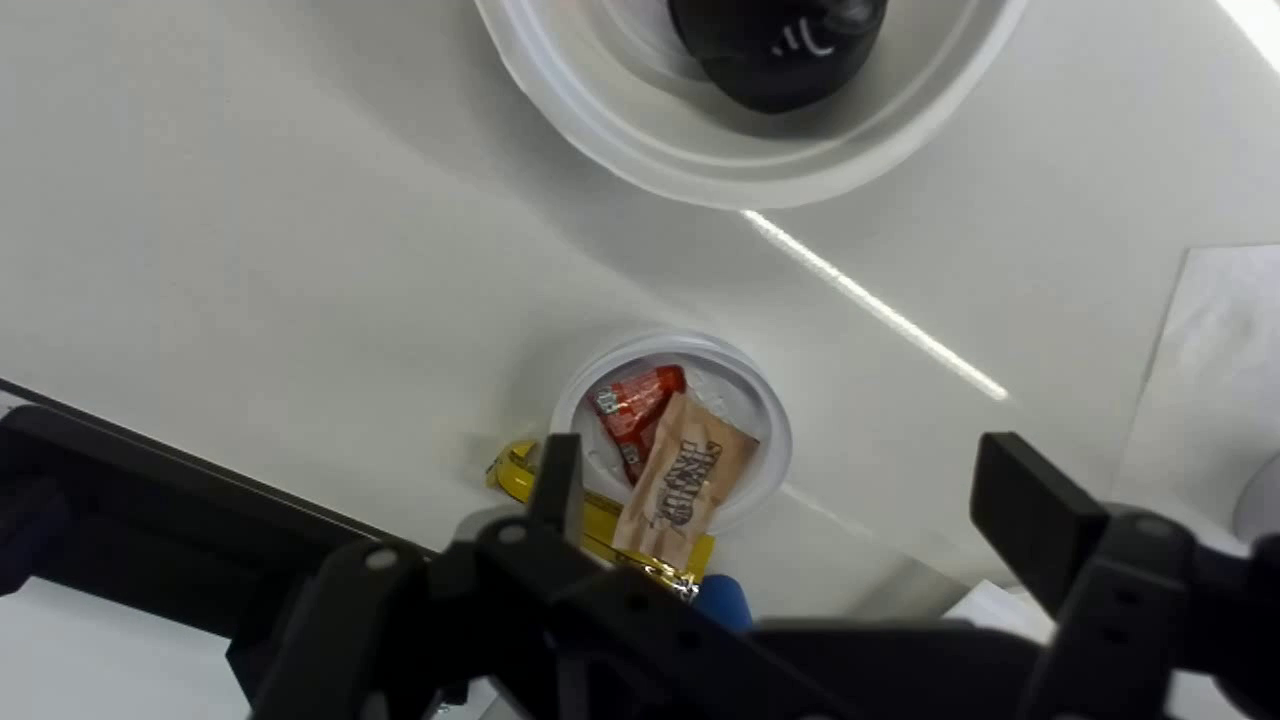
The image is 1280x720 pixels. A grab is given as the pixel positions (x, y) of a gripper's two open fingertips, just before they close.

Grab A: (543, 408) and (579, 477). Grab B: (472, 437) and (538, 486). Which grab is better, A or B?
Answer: B

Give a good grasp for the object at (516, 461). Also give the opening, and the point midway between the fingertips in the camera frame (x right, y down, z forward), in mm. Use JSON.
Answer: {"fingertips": [[471, 446], [541, 479]], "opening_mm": 32, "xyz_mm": [-54, 40, 291]}

